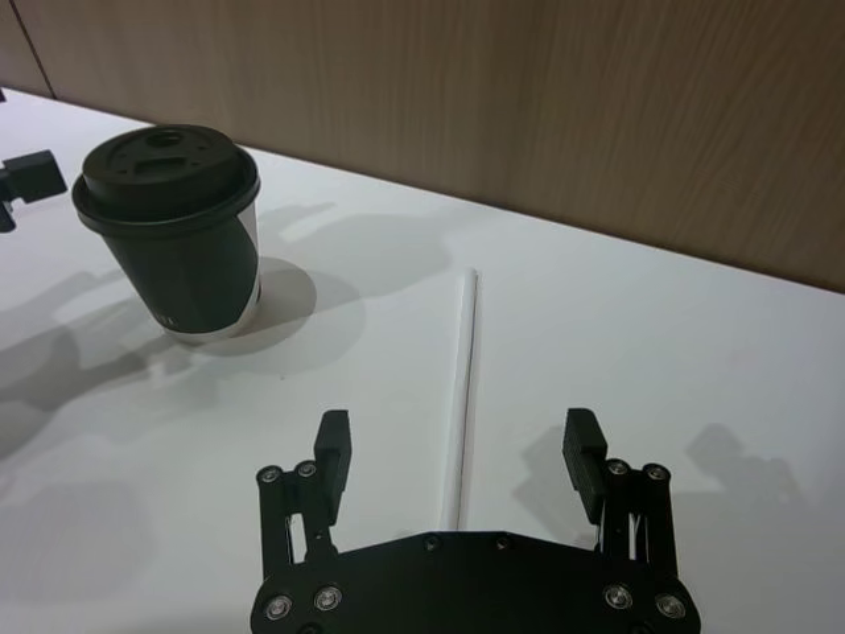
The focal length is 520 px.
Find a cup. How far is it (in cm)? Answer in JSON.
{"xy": [168, 192], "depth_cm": 22.6}
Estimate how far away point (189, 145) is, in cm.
24.4
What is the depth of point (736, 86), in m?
0.287
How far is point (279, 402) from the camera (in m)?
0.275
